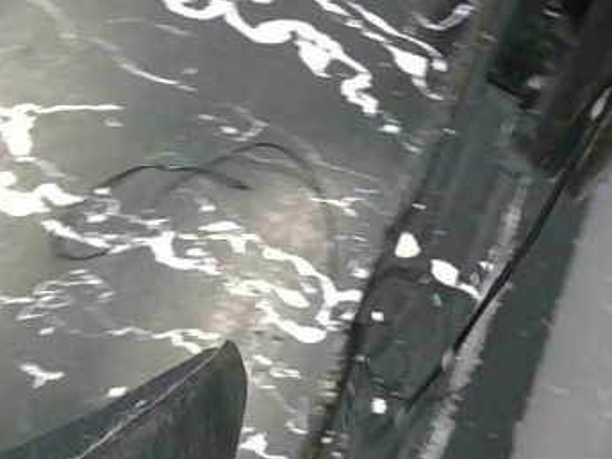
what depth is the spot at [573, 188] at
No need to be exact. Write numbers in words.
Fourteen centimetres
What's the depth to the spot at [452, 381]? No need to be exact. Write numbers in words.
Forty-five centimetres
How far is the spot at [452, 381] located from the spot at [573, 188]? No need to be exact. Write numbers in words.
Thirty-three centimetres
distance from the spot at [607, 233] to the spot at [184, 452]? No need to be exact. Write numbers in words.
Forty-five centimetres
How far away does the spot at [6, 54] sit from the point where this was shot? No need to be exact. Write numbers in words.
Forty centimetres
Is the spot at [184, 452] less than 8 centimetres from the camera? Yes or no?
No
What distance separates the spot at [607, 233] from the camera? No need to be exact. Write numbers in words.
Fifty-one centimetres
